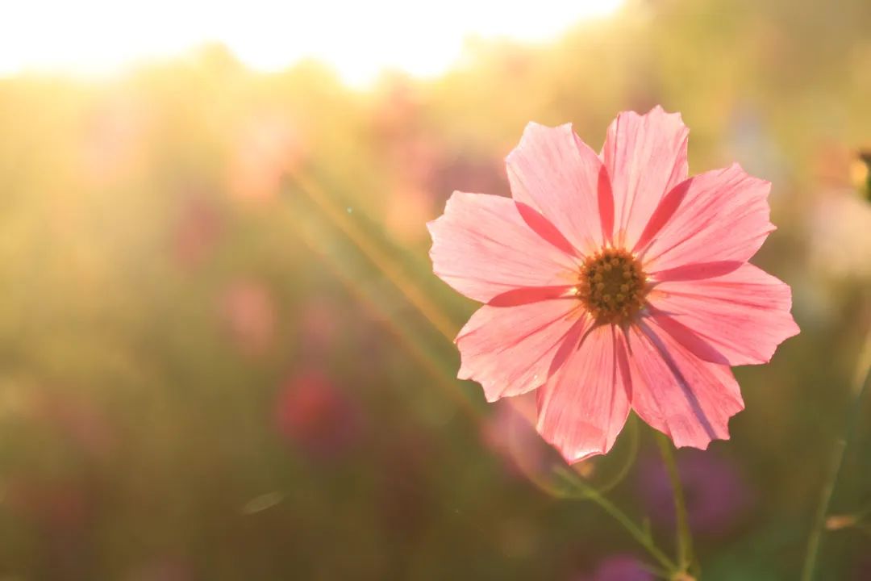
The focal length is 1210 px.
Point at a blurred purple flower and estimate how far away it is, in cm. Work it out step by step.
Location: (699, 491)
Edge pixels: (639, 479), (752, 503)
Span in the image = sqrt((752 - 639)^2 + (503 - 479)^2) = 116 px
Actual span ≈ 6.1 cm
Depth = focal length * actual span / span in the image = 1210 * 6.1 / 116 = 63.6 cm
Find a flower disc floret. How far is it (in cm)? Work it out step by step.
Location: (612, 286)
Edge pixels: (608, 248), (617, 323)
Span in the image = sqrt((617 - 608)^2 + (323 - 248)^2) = 76 px
Actual span ≈ 1.6 cm
Depth = focal length * actual span / span in the image = 1210 * 1.6 / 76 = 25.5 cm
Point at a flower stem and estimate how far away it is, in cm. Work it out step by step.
Location: (677, 503)
Edge pixels: (664, 435), (687, 569)
Span in the image = sqrt((687 - 664)^2 + (569 - 435)^2) = 136 px
Actual span ≈ 2.6 cm
Depth = focal length * actual span / span in the image = 1210 * 2.6 / 136 = 23.1 cm
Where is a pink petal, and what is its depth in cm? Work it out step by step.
Location: (494, 248)
Edge pixels: (427, 225), (575, 272)
Span in the image = sqrt((575 - 427)^2 + (272 - 225)^2) = 155 px
Actual span ≈ 3.1 cm
Depth = focal length * actual span / span in the image = 1210 * 3.1 / 155 = 24.2 cm
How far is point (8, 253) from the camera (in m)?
0.725
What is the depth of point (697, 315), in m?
0.237
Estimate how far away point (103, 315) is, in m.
0.733
